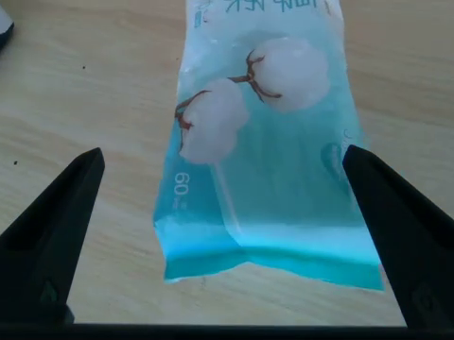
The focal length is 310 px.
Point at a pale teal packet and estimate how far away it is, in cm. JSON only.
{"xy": [257, 204], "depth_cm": 13.7}
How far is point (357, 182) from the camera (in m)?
0.110
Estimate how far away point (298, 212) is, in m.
0.133
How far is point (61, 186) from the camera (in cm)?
9.3
